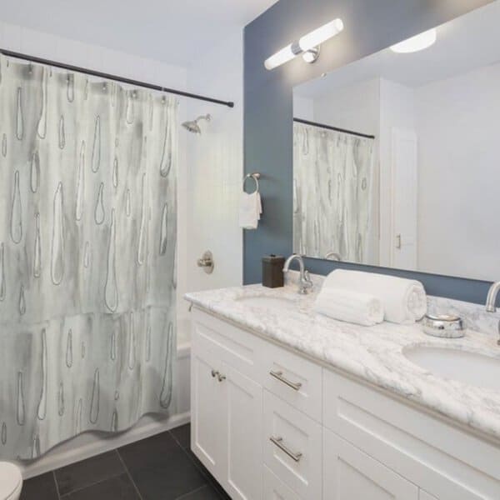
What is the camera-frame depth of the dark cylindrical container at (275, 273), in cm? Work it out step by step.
Edges: (273, 254), (273, 288)
True span across the view ≈ 17.5 cm
Span in the image = 288 − 254 = 34 px
Focal length ≈ 360 px
Distance from the camera = focal length × true span / span in the image = 360 × 17.5 / 34 = 185.3 cm
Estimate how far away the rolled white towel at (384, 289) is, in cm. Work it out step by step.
Edges: (321, 286), (427, 306)
True span across the view ≈ 37.5 cm
Span in the image = √((427 − 321)² + (306 − 286)²) = 108 px
Distance from the camera = focal length × true span / span in the image = 360 × 37.5 / 108 = 125.0 cm
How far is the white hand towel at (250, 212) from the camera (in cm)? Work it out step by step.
Edges: (254, 191), (253, 229)
True span across the view ≈ 21.1 cm
Span in the image = √((254 − 253)² + (229 − 191)²) = 38 px
Distance from the camera = focal length × true span / span in the image = 360 × 21.1 / 38 = 199.9 cm
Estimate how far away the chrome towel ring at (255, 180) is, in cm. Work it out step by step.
Edges: (255, 172), (255, 191)
True span across the view ≈ 11.3 cm
Span in the image = 191 − 172 = 19 px
Distance from the camera = focal length × true span / span in the image = 360 × 11.3 / 19 = 214.1 cm
